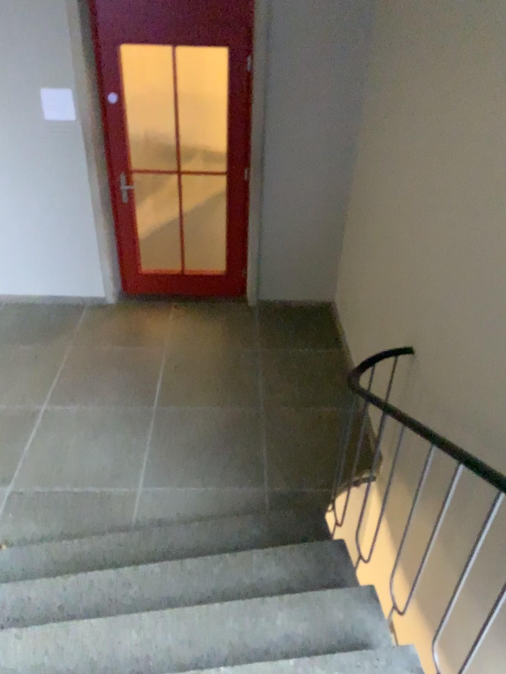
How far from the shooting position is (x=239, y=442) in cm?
350

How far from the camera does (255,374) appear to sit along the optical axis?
4.07 meters

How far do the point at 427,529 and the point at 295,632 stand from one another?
31.5 inches

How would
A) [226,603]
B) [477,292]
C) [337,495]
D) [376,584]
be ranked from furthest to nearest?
[337,495] > [376,584] > [226,603] > [477,292]

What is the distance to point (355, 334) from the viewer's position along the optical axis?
4.01 metres

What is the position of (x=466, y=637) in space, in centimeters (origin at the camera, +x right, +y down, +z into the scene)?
(72, 103, 185)

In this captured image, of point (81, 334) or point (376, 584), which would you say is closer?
point (376, 584)

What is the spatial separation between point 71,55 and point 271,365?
2571 mm

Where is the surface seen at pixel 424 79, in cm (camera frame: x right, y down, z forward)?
(82, -120, 263)

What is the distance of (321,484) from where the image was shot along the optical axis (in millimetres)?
3191

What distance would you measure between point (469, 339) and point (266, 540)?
1.39m

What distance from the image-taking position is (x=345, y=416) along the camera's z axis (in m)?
2.86

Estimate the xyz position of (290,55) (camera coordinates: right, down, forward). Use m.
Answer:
(0.26, -1.86, 3.73)

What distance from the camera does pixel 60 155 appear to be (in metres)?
4.05

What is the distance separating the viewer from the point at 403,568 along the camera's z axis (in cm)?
227

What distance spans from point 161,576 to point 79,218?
292 centimetres

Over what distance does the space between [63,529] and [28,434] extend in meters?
0.85

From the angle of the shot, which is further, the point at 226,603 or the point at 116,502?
the point at 116,502

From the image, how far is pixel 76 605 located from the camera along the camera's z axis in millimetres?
2266

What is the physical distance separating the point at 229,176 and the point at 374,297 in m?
1.64

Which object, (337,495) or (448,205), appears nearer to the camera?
(448,205)

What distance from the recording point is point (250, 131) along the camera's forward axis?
159 inches

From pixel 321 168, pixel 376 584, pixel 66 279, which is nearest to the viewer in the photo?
pixel 376 584
